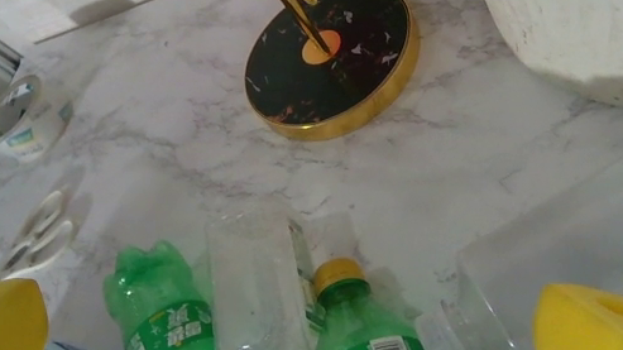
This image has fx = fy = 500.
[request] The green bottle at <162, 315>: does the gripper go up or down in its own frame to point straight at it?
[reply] Down
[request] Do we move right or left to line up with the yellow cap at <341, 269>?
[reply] Right
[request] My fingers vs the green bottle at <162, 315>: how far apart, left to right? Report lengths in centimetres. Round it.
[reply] Left by 8 cm
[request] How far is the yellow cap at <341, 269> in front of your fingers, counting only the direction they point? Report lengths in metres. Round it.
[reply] Around 0.16 m
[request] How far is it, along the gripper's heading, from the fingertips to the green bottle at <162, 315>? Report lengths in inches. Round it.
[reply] Around 6 in
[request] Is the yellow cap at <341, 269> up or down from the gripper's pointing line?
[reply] Down
